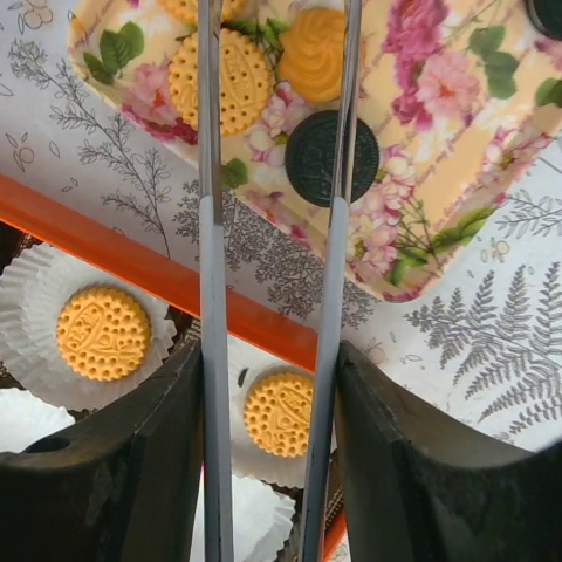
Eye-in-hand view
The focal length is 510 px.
Q1. Suppose the arm on whichever side of the frame is closer handles the orange cookie at pixel (104, 327). Is that the right-side arm?
A1. no

Q2. If a cover slid in from the right edge of the image, would the black cookie at pixel (310, 146) be hidden before or after the orange cookie at pixel (104, 327)?
A2. before

Q3. Does hugging the right side of the frame give less or more clearance from the floral tray at pixel (473, 87) than hugging the left side?
A3. less

Q4. If a printer prints this photo starting from its bottom edge, which of the black cookie at pixel (310, 146) or the orange cookie at pixel (104, 327) gets printed first?
A4. the orange cookie

